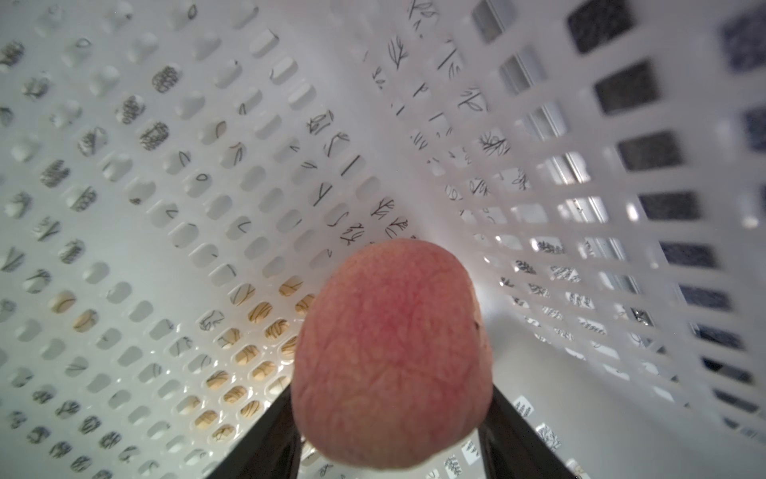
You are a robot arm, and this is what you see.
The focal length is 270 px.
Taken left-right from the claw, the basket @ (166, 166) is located 8 cm to the left.
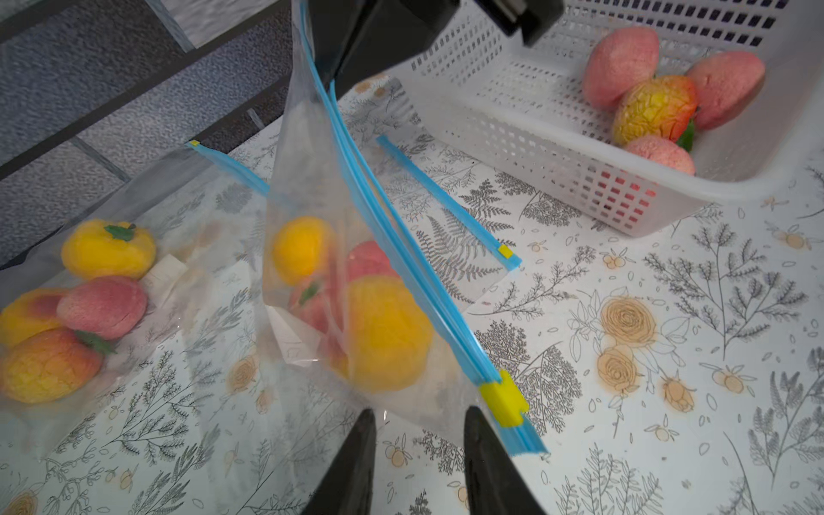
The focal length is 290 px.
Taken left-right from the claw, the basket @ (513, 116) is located 8 cm to the right.
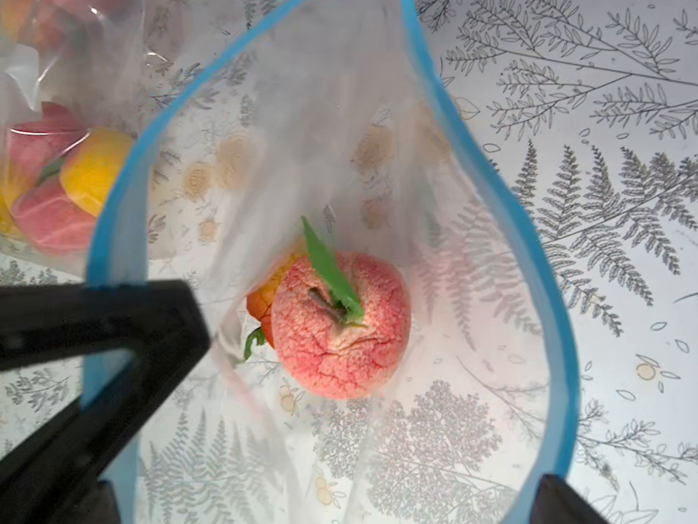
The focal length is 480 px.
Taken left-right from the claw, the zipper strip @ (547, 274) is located 12 cm to the right.
